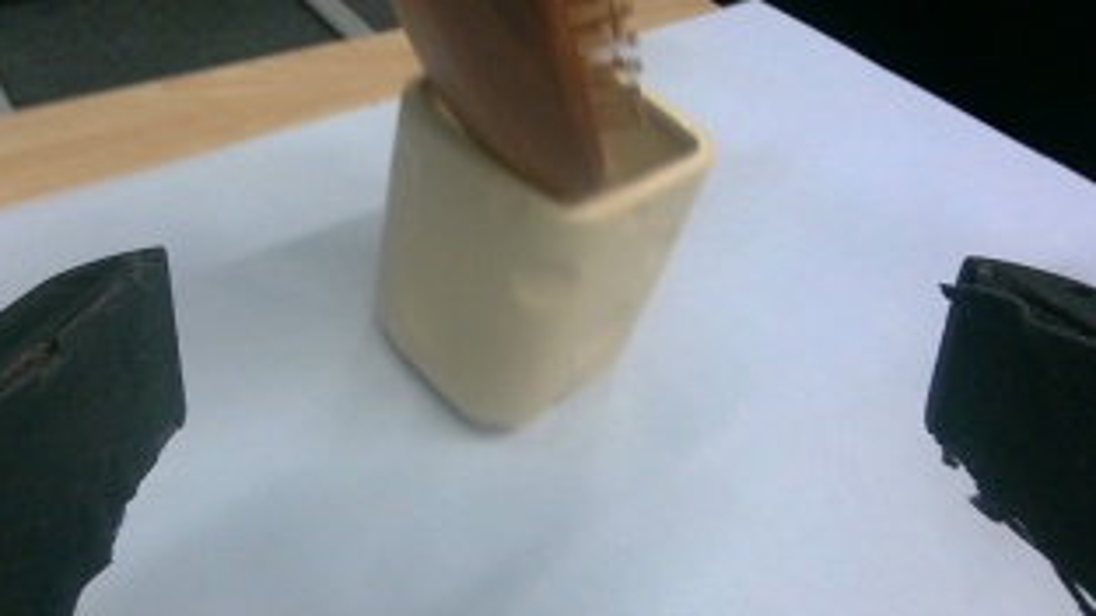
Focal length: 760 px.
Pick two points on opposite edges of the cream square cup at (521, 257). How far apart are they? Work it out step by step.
True size ~ 9.8 cm
Opposite edges: (382, 244), (661, 272)
Size in pixels = sqrt((661 - 382)**2 + (272 - 244)**2) = 280 px
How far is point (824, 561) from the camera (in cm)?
27.0
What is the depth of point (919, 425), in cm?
32.7
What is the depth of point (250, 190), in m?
0.358
